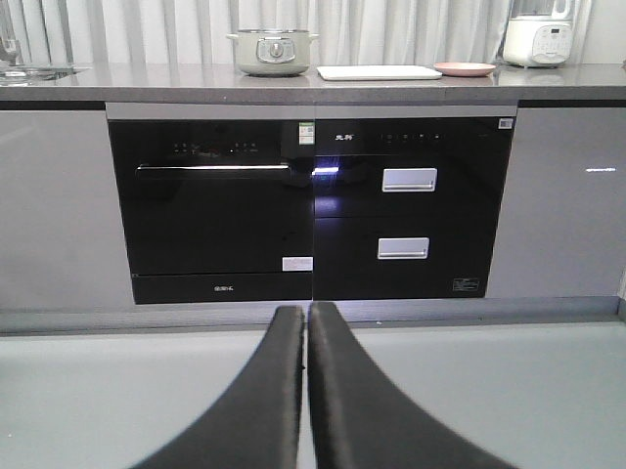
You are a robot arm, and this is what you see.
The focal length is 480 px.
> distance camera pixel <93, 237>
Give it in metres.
1.50 metres.
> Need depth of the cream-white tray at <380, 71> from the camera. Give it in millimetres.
1632 millimetres.
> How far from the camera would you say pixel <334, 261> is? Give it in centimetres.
160 centimetres.
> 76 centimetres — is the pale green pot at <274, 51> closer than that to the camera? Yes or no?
No.
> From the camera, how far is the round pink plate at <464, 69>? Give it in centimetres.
155 centimetres.
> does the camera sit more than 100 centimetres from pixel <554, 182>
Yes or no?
Yes.
